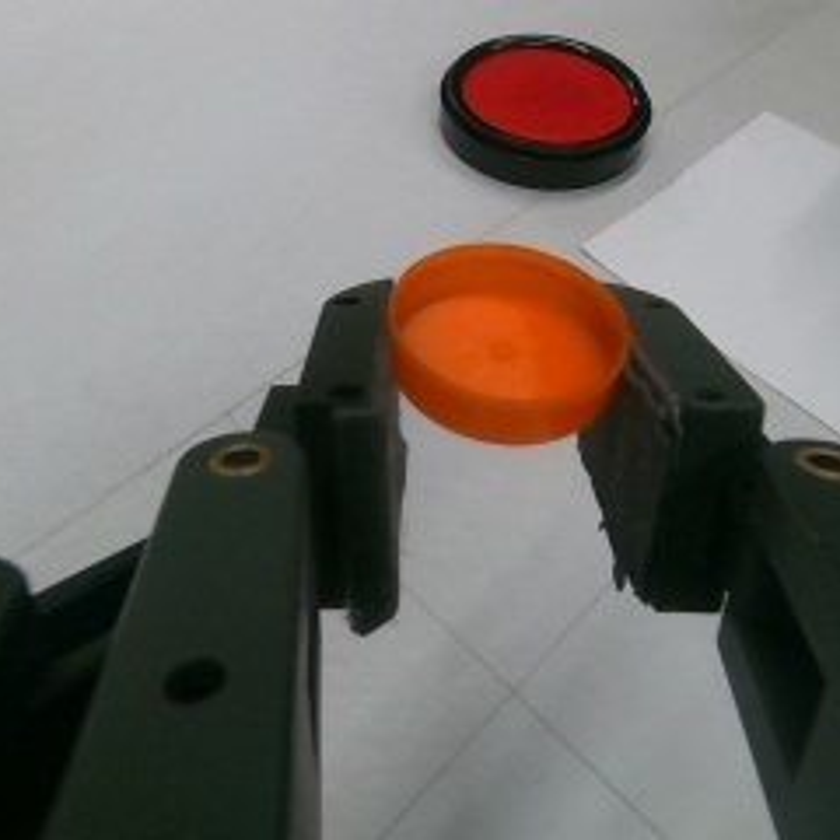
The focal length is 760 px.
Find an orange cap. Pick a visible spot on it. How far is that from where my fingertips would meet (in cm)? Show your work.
Where the fingertips would meet: pixel (474, 387), depth ≈ 10.8 cm
Orange cap: pixel (526, 306), depth ≈ 9.8 cm
Forward = object depth - fingertip depth = 9.8 - 10.8 = -1.0 cm
Right of the fingertips ≈ 0.6 cm
Down from the fingertips ≈ -1.0 cm
Total distance = √(forward² + right² + down²) = √((-1.0)² + 0.6² + (-1.0)²) = 1.5 cm
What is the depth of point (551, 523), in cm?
17.1
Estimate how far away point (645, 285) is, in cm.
21.6
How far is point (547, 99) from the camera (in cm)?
24.6
